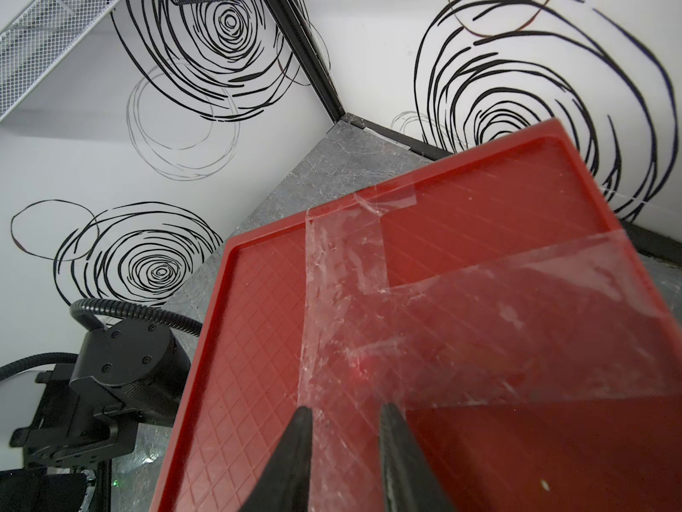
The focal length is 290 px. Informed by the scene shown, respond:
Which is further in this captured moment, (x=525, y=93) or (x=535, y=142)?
(x=525, y=93)

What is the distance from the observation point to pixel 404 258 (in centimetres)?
13.3

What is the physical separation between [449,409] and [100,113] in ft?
2.162

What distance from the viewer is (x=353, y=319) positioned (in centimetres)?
12.7

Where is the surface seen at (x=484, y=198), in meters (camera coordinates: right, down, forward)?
(0.065, -0.024, 0.128)

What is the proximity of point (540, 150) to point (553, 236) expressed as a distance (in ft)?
0.139

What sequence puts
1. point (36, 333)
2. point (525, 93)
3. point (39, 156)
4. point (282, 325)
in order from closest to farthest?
1. point (282, 325)
2. point (525, 93)
3. point (39, 156)
4. point (36, 333)

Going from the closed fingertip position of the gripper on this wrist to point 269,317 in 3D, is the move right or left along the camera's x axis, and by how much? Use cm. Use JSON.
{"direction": "left", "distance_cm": 4.1}

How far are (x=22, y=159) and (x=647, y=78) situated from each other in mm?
805

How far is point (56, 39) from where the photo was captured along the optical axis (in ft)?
1.280

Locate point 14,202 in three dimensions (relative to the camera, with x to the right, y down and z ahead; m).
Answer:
(-0.554, -0.085, 0.494)

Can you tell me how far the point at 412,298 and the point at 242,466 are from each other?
0.097 m

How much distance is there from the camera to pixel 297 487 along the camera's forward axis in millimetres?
69

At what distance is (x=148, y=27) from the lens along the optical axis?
0.474 metres

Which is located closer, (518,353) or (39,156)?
(518,353)

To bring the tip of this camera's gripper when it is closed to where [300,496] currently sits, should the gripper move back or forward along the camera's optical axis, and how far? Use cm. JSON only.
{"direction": "back", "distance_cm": 2.1}

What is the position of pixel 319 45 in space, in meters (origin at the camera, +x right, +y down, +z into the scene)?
(-0.044, -0.396, 0.578)

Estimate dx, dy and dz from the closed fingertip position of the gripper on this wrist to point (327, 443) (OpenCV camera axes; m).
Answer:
(-0.007, 0.015, 0.011)

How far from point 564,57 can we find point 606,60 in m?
0.034

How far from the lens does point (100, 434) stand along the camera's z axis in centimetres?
26.7

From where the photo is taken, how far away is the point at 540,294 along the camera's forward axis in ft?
0.319

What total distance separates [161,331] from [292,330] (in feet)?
0.516

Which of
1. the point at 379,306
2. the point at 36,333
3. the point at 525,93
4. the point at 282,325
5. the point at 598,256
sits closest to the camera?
the point at 598,256

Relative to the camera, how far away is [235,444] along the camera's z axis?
0.129m

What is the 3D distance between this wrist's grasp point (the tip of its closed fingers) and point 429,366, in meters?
0.034

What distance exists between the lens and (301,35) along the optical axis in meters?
0.569

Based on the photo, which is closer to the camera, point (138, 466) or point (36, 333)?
point (138, 466)
